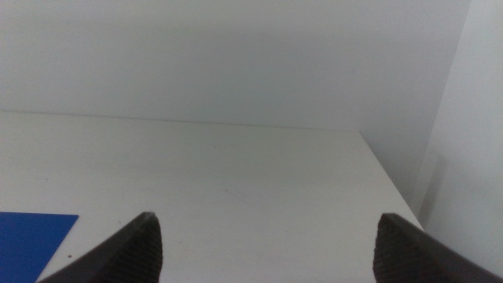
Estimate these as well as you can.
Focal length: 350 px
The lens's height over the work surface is 249 millimeters.
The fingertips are 172 millimeters off the work surface.
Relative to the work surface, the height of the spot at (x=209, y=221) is 0 millimeters.
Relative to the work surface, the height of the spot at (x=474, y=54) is 164 millimeters.
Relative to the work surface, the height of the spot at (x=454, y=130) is 38 millimeters.
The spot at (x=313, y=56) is 137 millimeters above the work surface.
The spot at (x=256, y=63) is 118 millimeters above the work surface.
